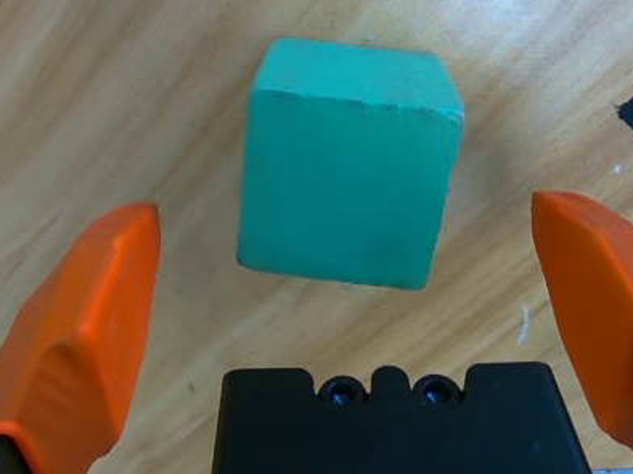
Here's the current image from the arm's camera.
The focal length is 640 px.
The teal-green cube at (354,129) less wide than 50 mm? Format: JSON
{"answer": true}
